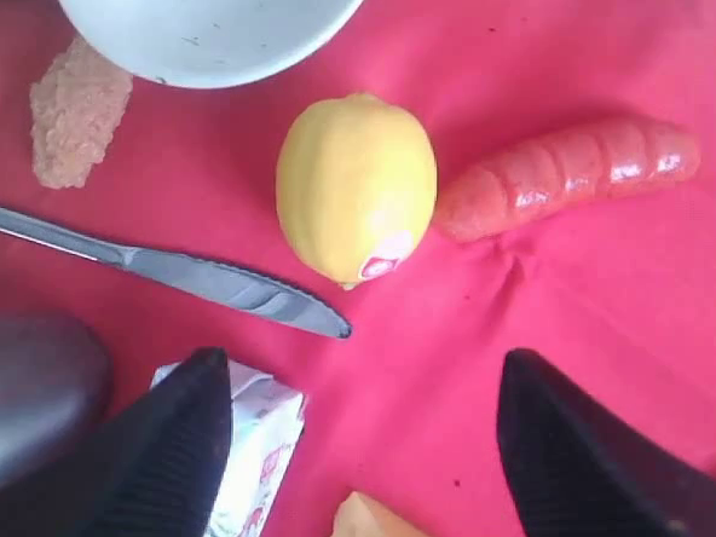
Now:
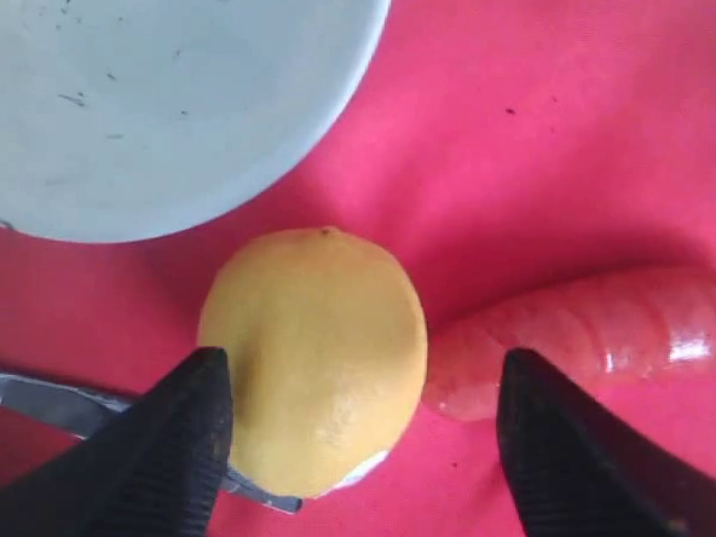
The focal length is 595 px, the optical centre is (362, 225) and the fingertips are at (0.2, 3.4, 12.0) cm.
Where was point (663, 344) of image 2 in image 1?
[607, 168]
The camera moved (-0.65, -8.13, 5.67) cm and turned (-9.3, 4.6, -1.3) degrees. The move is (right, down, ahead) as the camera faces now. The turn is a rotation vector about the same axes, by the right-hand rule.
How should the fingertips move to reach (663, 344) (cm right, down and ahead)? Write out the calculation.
In image 1: (607, 168)
Lens distortion: small
With the camera's turn undone = (607, 168) rotated by (9.3, -4.6, 1.3) degrees = (561, 76)
Shift in y = 76 - 344 = -268 px
Pixels from centre = 76 - 225 = -149 px
Depth = (focal length × move down - pixels from centre × move ahead) / shift = (595 × (-8.13) - (-149) × 5.67) / (-268) = (-4837.35 - (-844.83)) / (-268) = -3992.52 / (-268) = 14.9 cm
Right of the camera ≈ 7.4 cm
Down from the camera ≈ 2.9 cm
From the fingertips = (right, down, depth) - fingertips = (7.4, 2.9, 14.9) - (0.2, 3.4, 12.0) = (7.2, -0.5, 2.9) cm
Between the fingers? no
